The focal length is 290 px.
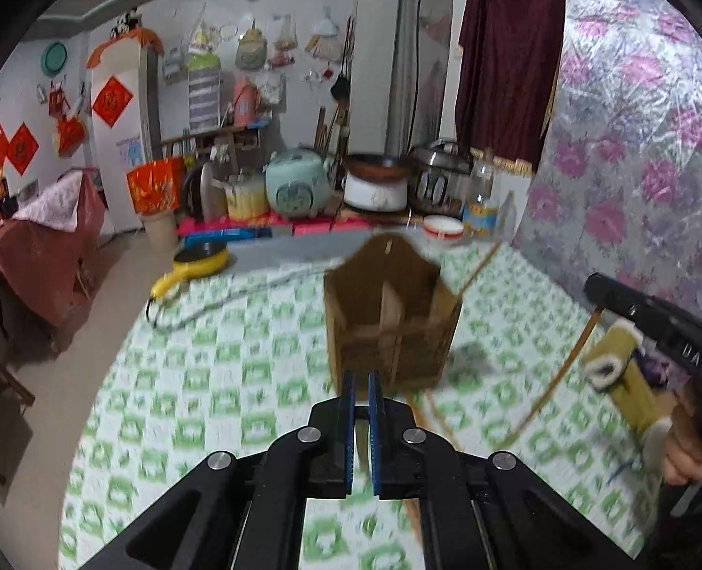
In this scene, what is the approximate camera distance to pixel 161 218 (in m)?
1.585

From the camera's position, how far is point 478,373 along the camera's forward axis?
1.241 feet

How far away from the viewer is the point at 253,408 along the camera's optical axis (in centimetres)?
32.4

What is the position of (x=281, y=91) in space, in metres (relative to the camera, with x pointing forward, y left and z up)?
(1.861, 0.557, 1.536)

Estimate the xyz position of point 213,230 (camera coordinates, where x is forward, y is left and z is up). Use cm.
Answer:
(90.4, 47.2, 19.2)

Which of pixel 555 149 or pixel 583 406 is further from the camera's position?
pixel 555 149

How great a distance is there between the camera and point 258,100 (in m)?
1.681

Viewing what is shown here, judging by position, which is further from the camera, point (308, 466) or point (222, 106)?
point (222, 106)

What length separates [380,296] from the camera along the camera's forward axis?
13.47 inches

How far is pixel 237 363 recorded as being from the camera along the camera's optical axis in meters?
0.390

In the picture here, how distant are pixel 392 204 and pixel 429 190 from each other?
0.146 meters

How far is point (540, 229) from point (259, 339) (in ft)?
2.591

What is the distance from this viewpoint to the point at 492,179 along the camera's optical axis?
30.67 inches

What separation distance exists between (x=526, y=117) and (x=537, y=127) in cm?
4.6

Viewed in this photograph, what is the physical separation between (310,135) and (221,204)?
1570 mm

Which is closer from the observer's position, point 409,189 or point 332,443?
point 332,443

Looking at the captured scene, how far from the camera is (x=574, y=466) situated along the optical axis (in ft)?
0.733
